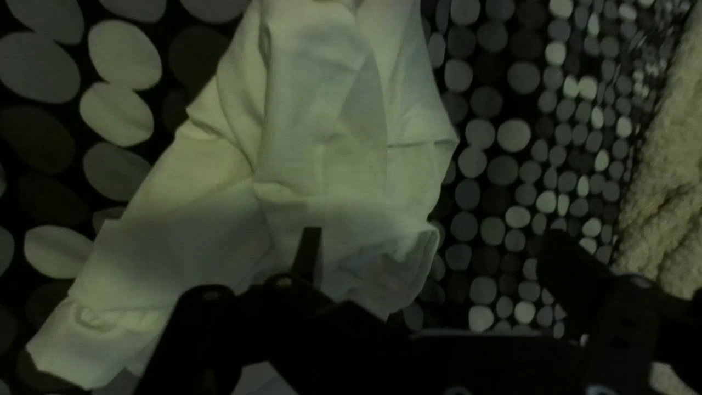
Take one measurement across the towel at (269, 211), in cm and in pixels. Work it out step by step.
Actual span ≈ 20.4 cm
Endpoints: (170, 146), (408, 304)
Apparent span = √((408 − 170)² + (304 − 146)²) = 286 px
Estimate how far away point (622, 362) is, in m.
0.077
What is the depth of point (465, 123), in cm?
37.4
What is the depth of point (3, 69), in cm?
23.0
